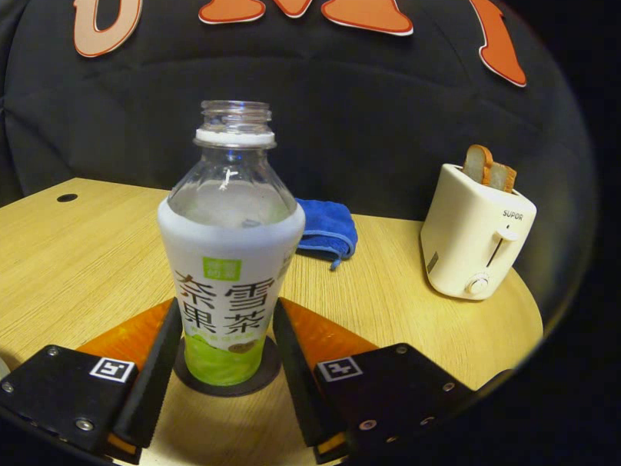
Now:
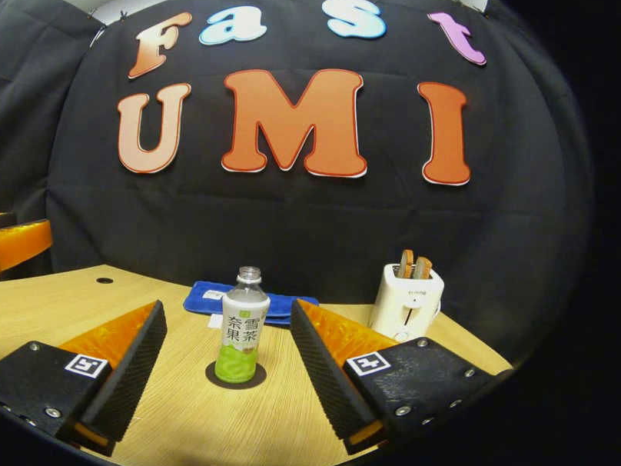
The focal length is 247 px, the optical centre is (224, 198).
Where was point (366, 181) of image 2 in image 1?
[414, 44]
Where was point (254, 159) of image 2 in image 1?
[245, 7]
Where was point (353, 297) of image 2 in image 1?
[393, 207]
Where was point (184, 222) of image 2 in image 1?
[154, 104]
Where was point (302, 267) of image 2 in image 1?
[328, 158]
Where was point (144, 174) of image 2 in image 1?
[102, 56]
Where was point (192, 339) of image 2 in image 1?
[161, 279]
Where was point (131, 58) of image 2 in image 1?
out of view
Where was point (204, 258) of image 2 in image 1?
[185, 151]
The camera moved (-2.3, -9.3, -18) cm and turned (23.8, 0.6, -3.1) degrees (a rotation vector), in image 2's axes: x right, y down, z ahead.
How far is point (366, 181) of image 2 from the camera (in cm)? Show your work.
In image 1: (414, 44)
Lens distortion: too large to triangulate
Depth by eye ≈ 46.4 cm
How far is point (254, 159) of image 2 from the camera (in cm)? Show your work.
In image 1: (245, 7)
Lens distortion: too large to triangulate
Depth by eye ≈ 56.2 cm
